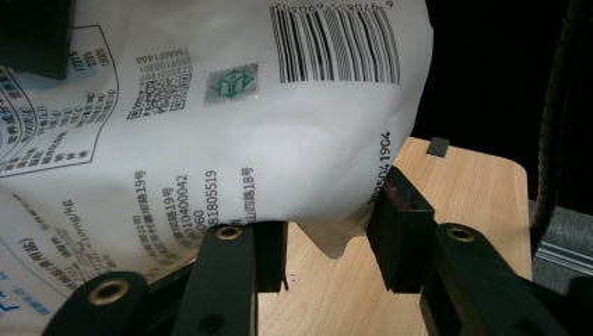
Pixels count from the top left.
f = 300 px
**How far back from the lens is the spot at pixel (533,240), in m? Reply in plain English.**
The depth of the spot at pixel (533,240) is 0.259 m.

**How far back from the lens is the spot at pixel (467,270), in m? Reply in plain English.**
The depth of the spot at pixel (467,270) is 0.059 m.

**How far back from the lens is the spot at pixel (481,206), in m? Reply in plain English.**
The depth of the spot at pixel (481,206) is 0.282 m.

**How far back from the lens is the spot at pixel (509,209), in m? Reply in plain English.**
The depth of the spot at pixel (509,209) is 0.278 m.

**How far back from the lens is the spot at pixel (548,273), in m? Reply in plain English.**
The depth of the spot at pixel (548,273) is 0.884 m.

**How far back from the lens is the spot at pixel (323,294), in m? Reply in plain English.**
The depth of the spot at pixel (323,294) is 0.211 m.

